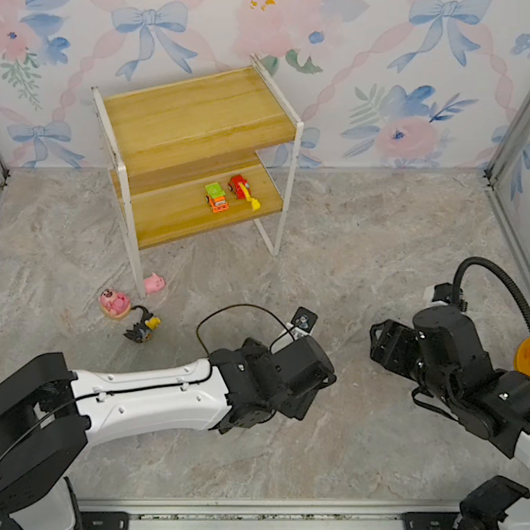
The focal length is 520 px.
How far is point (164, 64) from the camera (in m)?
1.053
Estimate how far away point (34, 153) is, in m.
1.231
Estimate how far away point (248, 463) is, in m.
0.830
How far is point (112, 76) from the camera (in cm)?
107.4
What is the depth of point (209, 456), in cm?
83.7
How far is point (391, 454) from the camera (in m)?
0.838
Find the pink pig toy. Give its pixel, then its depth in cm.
(153, 283), 101.5 cm
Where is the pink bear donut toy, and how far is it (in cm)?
(114, 304), 97.7 cm
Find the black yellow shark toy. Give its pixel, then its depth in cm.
(144, 327), 94.6 cm
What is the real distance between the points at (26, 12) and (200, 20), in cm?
32.2
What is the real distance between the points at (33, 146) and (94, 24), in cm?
36.0
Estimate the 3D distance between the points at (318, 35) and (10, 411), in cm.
85.3
